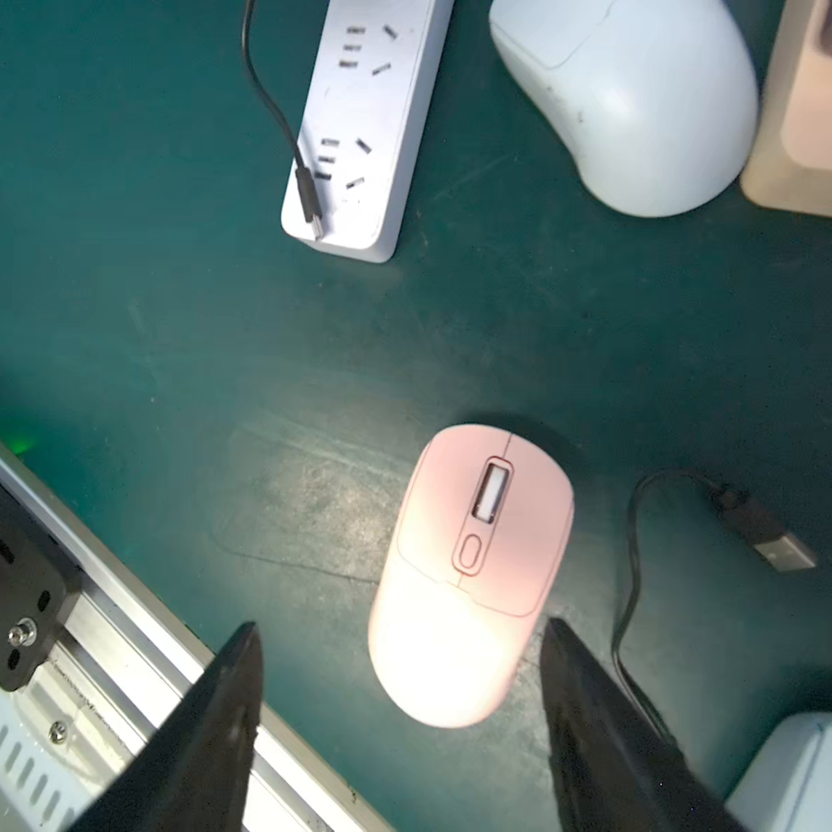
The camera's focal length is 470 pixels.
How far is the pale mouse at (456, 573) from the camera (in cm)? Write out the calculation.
Actual span ≈ 5.5 cm
Endpoints: (389, 548), (542, 605)
Span in pixels = sqrt((542 - 389)^2 + (605 - 548)^2) = 163 px
Depth = focal length * actual span / span in pixels = 470 * 5.5 / 163 = 15.9 cm
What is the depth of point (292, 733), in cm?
20.7
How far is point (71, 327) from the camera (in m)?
0.25
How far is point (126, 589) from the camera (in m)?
0.23
